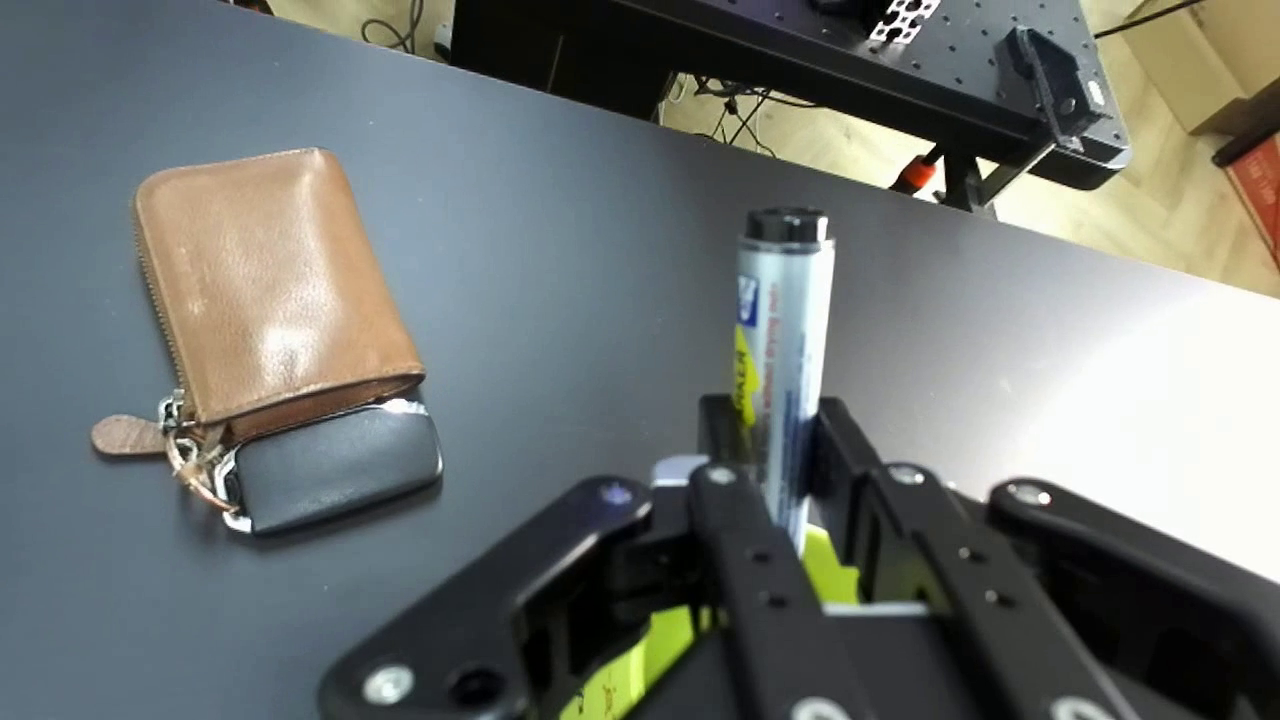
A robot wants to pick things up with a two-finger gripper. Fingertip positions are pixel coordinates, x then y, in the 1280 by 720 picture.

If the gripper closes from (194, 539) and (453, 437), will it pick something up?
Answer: No

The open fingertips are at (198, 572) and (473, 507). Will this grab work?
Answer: No

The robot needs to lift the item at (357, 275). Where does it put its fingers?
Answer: [[156, 365], [411, 312]]

